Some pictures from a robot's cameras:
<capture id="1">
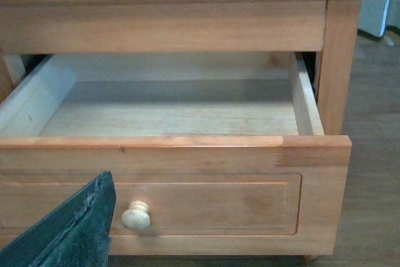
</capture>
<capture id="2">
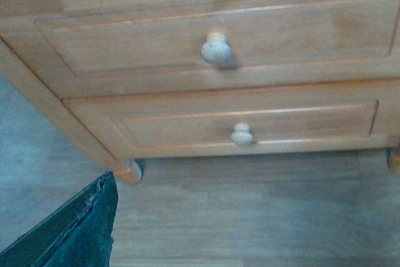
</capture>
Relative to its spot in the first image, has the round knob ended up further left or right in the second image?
right
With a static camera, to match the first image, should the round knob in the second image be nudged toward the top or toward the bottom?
toward the bottom
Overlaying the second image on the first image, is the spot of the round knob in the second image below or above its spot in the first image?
above
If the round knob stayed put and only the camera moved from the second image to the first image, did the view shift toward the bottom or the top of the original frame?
the top
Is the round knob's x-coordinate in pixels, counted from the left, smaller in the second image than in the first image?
no
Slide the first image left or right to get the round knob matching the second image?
right
